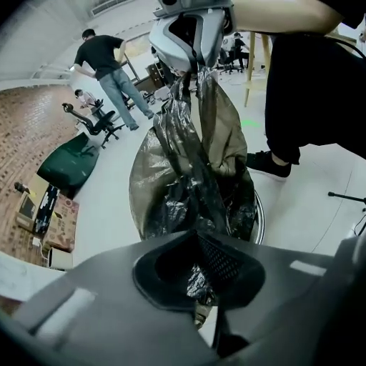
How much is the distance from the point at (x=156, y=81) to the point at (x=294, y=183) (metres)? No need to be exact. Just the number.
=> 4.4
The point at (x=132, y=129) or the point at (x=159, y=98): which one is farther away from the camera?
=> point at (x=159, y=98)
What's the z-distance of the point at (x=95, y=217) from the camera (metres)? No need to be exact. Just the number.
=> 0.8
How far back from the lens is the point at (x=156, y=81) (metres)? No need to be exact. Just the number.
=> 2.8
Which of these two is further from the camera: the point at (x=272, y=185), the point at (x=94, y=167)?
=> point at (x=94, y=167)
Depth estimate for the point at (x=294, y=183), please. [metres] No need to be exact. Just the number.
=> 0.4
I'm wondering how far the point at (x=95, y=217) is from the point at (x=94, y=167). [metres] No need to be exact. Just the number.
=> 1.1
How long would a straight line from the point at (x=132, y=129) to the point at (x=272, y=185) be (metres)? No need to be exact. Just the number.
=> 2.0
